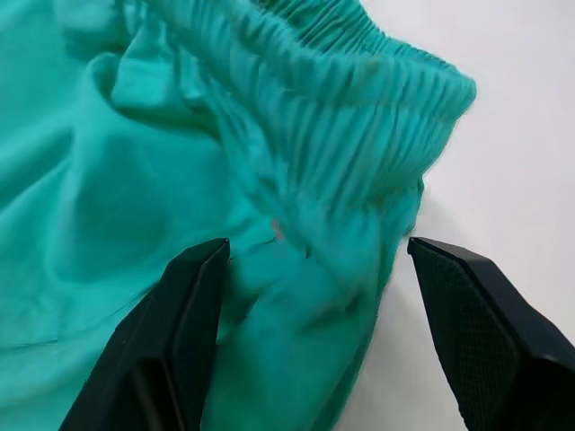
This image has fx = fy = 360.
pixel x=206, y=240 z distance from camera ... 103 millimetres
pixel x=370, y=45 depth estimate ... 92 millimetres
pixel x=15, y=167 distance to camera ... 100 millimetres
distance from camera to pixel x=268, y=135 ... 90 millimetres
